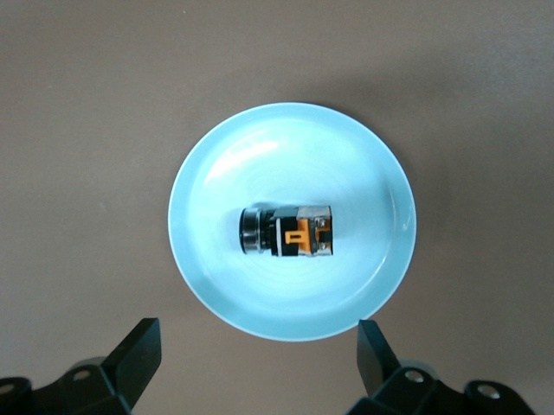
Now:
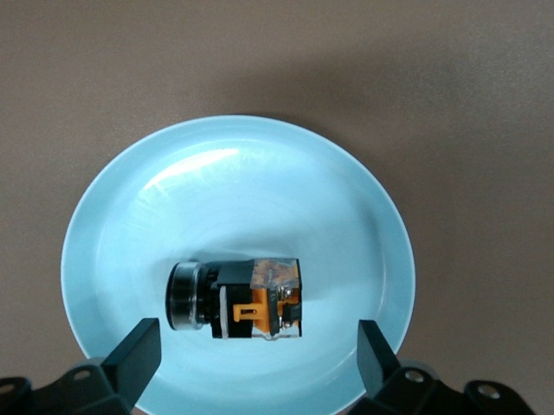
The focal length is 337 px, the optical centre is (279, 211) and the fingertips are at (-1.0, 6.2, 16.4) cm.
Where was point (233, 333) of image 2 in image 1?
[285, 252]
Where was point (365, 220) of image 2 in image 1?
[382, 182]
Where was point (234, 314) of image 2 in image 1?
[285, 238]
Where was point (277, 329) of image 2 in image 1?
[315, 249]
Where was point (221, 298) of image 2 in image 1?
[277, 227]
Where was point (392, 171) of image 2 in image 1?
[410, 149]
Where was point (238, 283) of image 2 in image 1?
[288, 216]
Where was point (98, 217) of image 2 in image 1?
[191, 179]
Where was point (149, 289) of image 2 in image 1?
[224, 231]
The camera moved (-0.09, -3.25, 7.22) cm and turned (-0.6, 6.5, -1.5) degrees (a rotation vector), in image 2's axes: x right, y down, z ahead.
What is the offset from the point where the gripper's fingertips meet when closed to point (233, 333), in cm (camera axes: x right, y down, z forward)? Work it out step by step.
Match in image 1: (285, 252)
Lens distortion: small
Without the rotation = (285, 252) rotated by (0.6, -6.5, 1.5) degrees = (246, 248)
Disparity in y = 248 - 333 = -85 px
Pixels from centre = 248 - 211 = 37 px
Depth = (focal length × move down - pixels from centre × move ahead) / disparity = (337 × (-3.25) - 37 × 7.22) / (-85) = (-1095.25 - 267.14) / (-85) = -1362.39 / (-85) = 16.0 cm
Right of the camera = (x - centre x) × depth / focal length = (233 - 279) × 16.0 / 337 = -2.2 cm
Down from the camera = (y - centre y) × depth / focal length = (333 - 211) × 16.0 / 337 = 5.8 cm
Offset = (right, down, depth) - fingertips = (-2.2, 5.8, 16.0) - (-1.0, 6.2, 16.4) = (-1.2, -0.4, -0.4) cm
Would closing now pinch that exact spot? yes
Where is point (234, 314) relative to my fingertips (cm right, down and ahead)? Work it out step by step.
Match in image 1: (285, 238)
Lens distortion: small
Without the rotation = (285, 238) rotated by (0.6, -6.5, 1.5) degrees = (246, 234)
Disparity in y = 234 - 314 = -80 px
Pixels from centre = 234 - 211 = 23 px
Depth = (focal length × move down - pixels from centre × move ahead) / disparity = (337 × (-3.25) - 23 × 7.22) / (-80) = (-1095.25 - 166.06) / (-80) = -1261.31 / (-80) = 15.8 cm
Right of the camera = (x - centre x) × depth / focal length = (234 - 279) × 15.8 / 337 = -2.1 cm
Down from the camera = (y - centre y) × depth / focal length = (314 - 211) × 15.8 / 337 = 4.8 cm
Offset = (right, down, depth) - fingertips = (-2.1, 4.8, 15.8) - (-1.0, 6.2, 16.4) = (-1.1, -1.4, -0.6) cm
Would closing now pinch that exact spot? maybe
